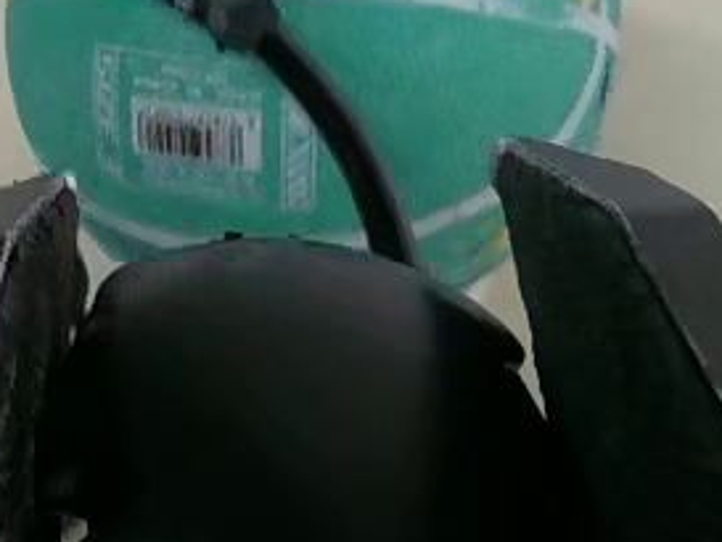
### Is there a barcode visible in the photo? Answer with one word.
Yes

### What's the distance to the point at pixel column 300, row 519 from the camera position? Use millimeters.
About 71 mm.

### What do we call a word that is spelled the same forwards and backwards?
A word that reads the same in both directions is called a palindrome.

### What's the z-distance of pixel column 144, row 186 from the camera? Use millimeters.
About 250 mm.

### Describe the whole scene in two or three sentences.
A green, rounded object with white lines and a barcode label rests on a pale surface. In front of it are the dark parts of a gripper, with a jaw on each side and a large black body in the middle. A curved black cable or tube runs across the green object toward the gripper.

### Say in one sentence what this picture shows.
The picture shows a close view past a black gripper toward a green item with white markings on a pale background.

